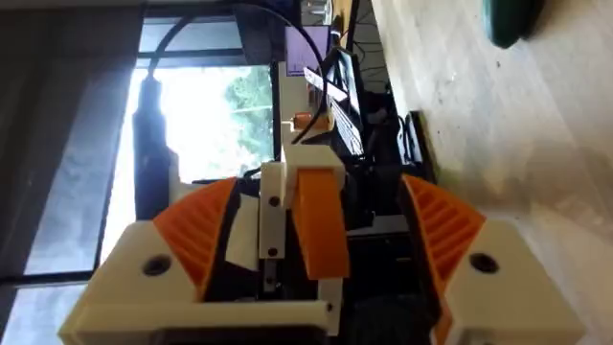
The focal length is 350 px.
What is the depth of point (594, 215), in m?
0.20
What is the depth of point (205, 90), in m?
2.58
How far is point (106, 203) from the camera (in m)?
2.15
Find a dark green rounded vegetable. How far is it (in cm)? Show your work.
Pixel: (517, 20)
Edge pixels: (485, 24), (534, 24)
Apparent size = 534 - 485 = 49 px
Physical size: about 3.2 cm
Distance from the camera = focal length * physical size / apparent size = 350 * 3.2 / 49 = 22.9 cm
